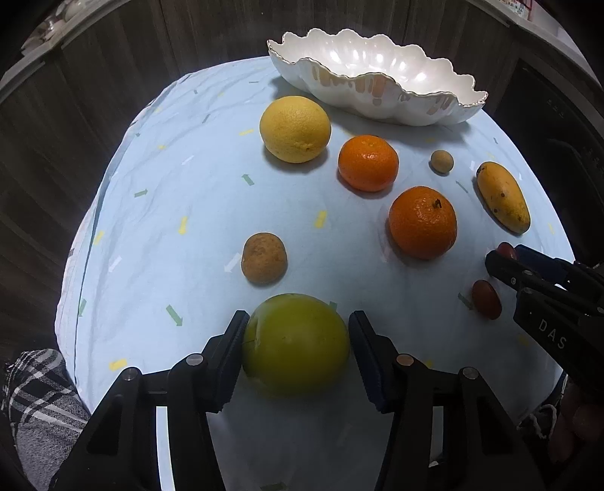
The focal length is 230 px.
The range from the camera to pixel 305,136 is 15 cm.
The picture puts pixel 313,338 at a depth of 8 cm.
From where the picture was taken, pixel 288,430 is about 10 cm away.
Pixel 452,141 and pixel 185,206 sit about 28 cm from each other.
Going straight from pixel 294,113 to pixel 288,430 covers 20 cm.
